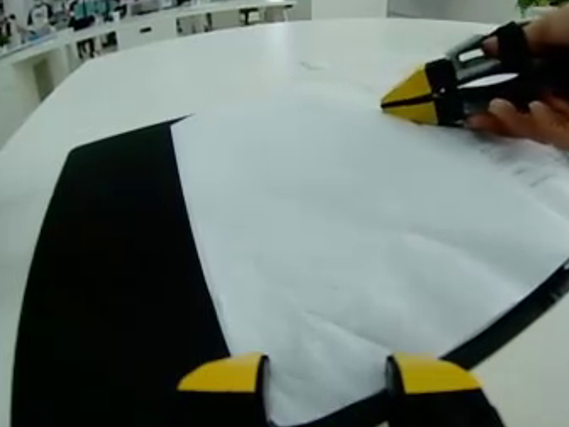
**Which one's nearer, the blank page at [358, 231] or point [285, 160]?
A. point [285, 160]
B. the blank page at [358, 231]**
B

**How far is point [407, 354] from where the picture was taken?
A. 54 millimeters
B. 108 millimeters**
B

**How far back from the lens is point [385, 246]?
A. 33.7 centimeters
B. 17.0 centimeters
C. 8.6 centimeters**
B

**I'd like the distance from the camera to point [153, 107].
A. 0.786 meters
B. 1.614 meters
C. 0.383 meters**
C

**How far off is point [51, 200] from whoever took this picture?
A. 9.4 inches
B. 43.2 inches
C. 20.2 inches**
A

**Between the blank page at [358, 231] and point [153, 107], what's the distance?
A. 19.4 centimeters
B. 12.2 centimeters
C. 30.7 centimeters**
C

